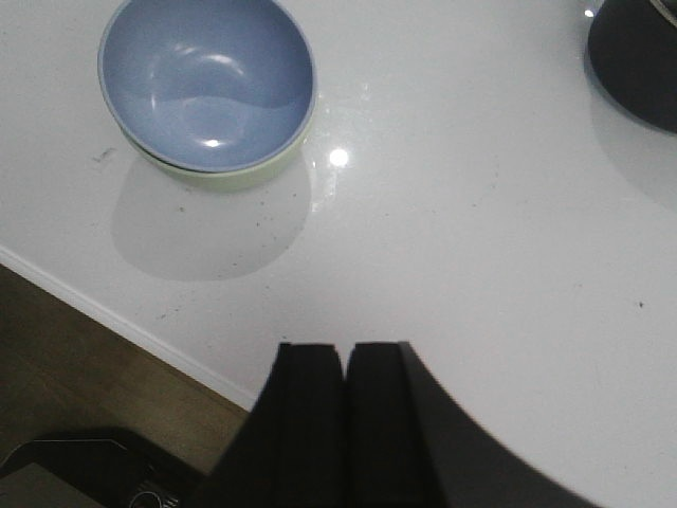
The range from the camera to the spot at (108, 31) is 31.9 centimeters.
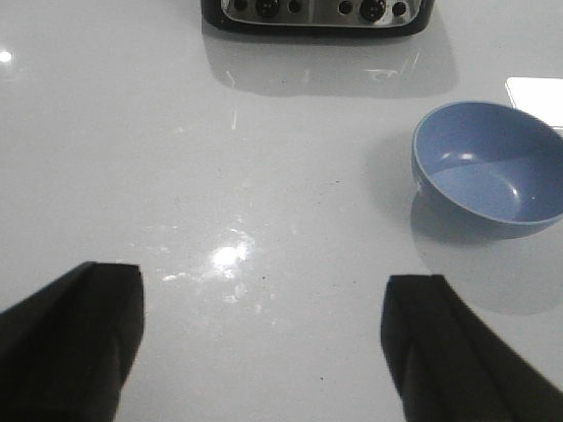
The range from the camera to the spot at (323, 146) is 48.7 centimeters.
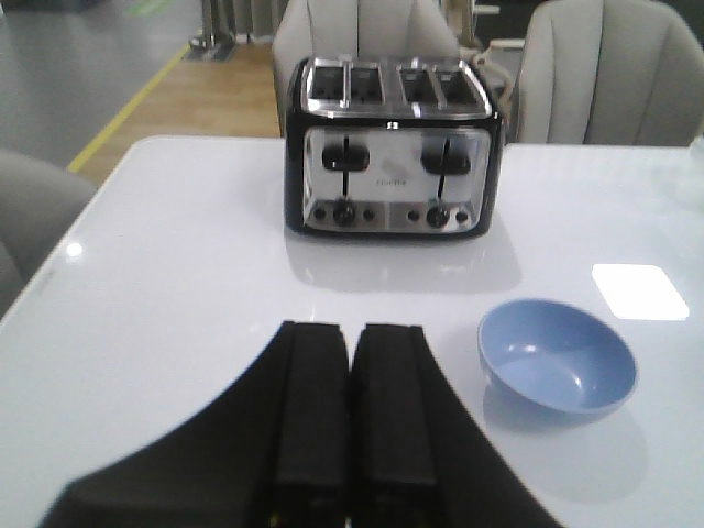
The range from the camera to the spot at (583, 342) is 52.4 centimeters.
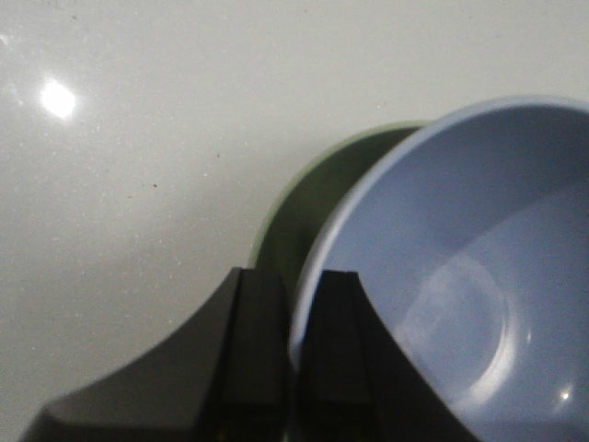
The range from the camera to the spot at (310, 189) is 20.4 centimeters.
